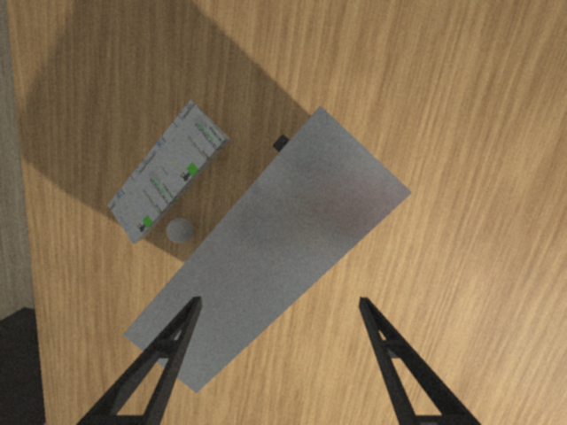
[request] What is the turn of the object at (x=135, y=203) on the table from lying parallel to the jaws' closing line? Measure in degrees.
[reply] 46
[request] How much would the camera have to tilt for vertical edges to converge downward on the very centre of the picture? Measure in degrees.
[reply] 15
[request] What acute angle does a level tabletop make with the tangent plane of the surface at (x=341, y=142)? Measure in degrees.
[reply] 0
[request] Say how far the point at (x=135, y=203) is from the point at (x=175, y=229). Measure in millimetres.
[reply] 61
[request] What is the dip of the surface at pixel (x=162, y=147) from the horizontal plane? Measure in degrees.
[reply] 20
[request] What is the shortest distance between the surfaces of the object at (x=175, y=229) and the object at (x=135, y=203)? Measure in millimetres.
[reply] 13
